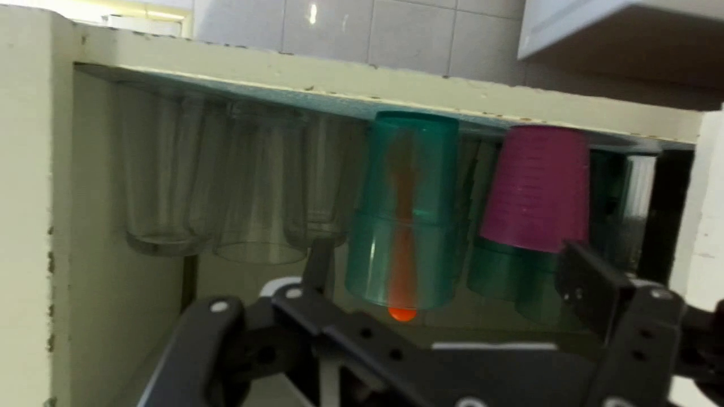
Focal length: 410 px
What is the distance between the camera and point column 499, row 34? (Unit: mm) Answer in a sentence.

The depth of point column 499, row 34 is 546 millimetres.

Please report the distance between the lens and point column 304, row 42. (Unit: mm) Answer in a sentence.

Point column 304, row 42 lies at roughly 516 millimetres from the camera.

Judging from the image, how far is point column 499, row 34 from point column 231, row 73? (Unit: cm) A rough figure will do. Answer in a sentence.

distance from point column 499, row 34 to point column 231, row 73 is roughly 42 centimetres

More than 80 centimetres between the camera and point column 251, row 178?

No

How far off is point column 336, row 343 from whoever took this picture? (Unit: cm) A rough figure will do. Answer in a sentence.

In camera coordinates, point column 336, row 343 has a depth of 9 centimetres.

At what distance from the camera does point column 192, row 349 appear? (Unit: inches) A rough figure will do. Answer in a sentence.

From the lens, point column 192, row 349 is about 4 inches away.

